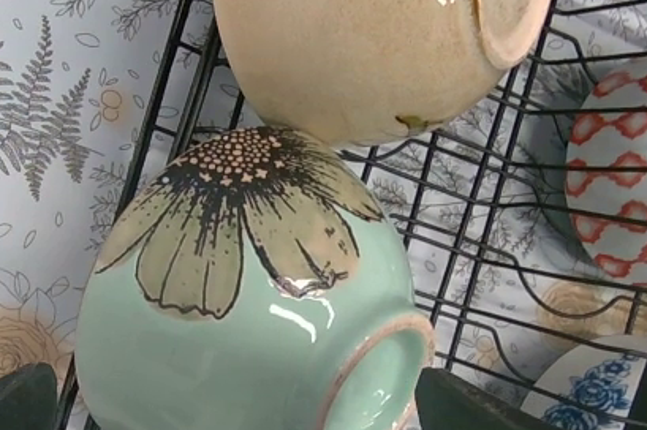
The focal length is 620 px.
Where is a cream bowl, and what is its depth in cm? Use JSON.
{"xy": [380, 13], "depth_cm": 15.7}
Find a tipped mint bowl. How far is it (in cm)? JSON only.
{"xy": [238, 339], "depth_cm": 15.5}
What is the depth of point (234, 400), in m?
0.162
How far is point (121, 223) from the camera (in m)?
0.168
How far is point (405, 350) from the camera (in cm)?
17.8
